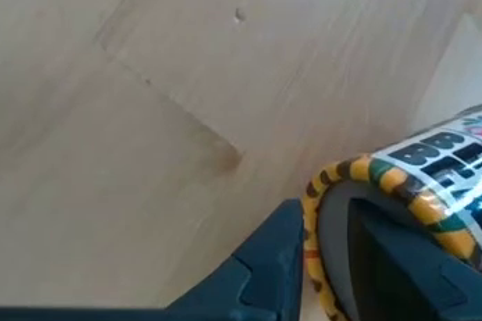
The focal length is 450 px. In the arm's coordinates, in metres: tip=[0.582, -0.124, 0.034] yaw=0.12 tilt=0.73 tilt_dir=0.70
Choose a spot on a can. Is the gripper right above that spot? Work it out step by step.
Can: pixel (316, 220)
Going straight down, the gripper lands at: (320, 219)
Error right in the picture ≈ 0.002 m
Error up in the picture ≈ -0.001 m
Picture right, in the arm's axes = (cos(yaw), sin(yaw)) = (cos(0.12), sin(0.12)) = (0.993, 0.120)
Picture up, in the arm's axes = (-sin(yaw), cos(yaw)) = (-0.120, 0.993)
Move = error right × picture right + error up × picture up = 0.002 × (0.993, 0.120) + (-0.001) × (-0.120, 0.993) = (0.002, -0.001) m
New position = tip + move = (0.582, -0.124) + (0.002, -0.001) = (0.584, -0.125) m
Length of the move = √(0.002² + (-0.001)²) = 0.002 m
Lined up (within 0.02 m)? 0.002 < 0.02, so yes
